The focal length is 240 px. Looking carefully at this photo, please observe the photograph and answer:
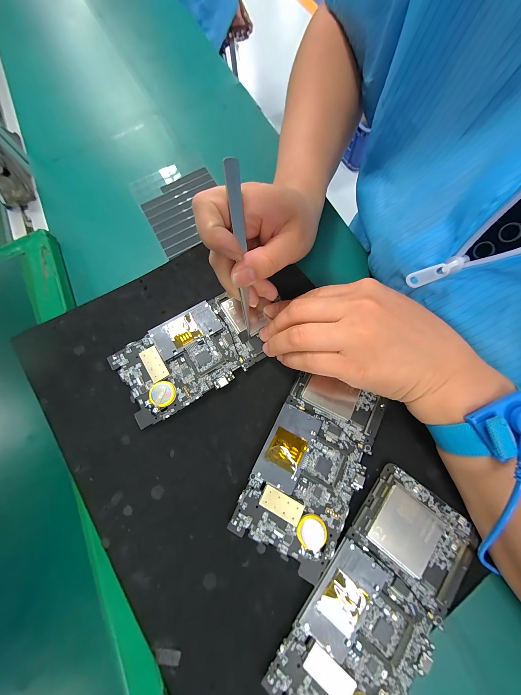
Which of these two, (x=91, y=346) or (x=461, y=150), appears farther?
(x=91, y=346)

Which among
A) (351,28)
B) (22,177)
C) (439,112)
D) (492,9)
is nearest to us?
(492,9)

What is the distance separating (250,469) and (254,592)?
7.5cm

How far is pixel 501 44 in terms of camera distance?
13.3 centimetres

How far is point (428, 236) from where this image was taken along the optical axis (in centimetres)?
17.1

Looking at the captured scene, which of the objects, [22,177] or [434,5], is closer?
[434,5]

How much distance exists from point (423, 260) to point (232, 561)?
25.1 centimetres

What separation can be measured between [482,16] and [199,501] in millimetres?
348

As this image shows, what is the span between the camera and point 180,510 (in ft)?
0.581

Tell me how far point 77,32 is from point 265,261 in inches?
25.20

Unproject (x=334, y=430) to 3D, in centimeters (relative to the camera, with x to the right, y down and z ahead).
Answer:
(5.8, 6.5, 19.0)

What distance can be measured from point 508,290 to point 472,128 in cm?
10.9

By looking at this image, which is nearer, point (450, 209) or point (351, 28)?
point (450, 209)

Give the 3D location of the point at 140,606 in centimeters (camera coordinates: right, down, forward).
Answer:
(-7.8, 16.8, 15.7)

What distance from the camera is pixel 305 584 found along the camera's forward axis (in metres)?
0.161

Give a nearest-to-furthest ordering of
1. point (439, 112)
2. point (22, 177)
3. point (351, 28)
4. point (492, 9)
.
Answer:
1. point (492, 9)
2. point (439, 112)
3. point (351, 28)
4. point (22, 177)

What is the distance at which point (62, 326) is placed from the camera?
0.215 meters

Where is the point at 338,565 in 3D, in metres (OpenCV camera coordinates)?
(0.052, 0.146, 0.161)

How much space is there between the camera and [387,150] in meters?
0.210

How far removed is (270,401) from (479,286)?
6.36 inches

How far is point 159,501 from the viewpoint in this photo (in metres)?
0.177

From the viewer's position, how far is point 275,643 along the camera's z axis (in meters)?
0.155

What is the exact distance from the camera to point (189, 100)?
332mm
